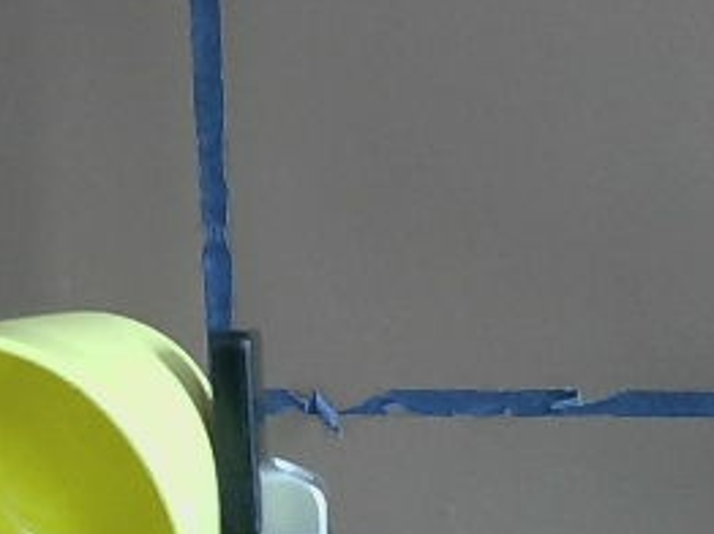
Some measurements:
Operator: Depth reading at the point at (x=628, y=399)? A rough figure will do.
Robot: 44 cm.
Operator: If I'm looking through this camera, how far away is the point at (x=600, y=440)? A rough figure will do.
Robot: Roughly 45 cm.
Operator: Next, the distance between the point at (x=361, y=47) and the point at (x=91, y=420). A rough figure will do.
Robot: Around 21 cm.
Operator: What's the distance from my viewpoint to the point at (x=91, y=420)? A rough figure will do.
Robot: Approximately 25 cm.
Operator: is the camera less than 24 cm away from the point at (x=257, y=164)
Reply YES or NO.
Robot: NO
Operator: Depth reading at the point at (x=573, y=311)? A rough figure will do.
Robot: Approximately 44 cm.
